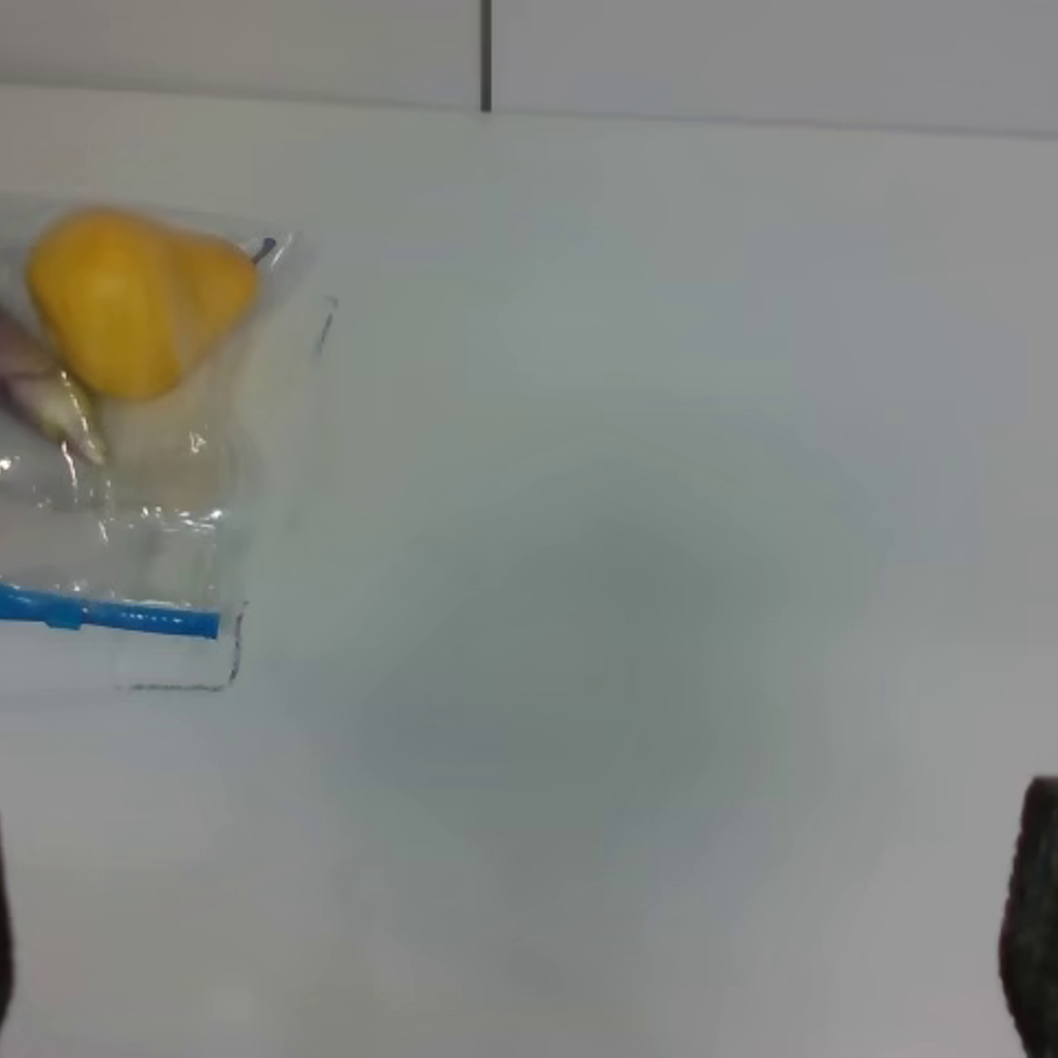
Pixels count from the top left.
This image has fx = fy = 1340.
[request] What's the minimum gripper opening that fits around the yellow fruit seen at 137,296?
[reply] 7.3 cm
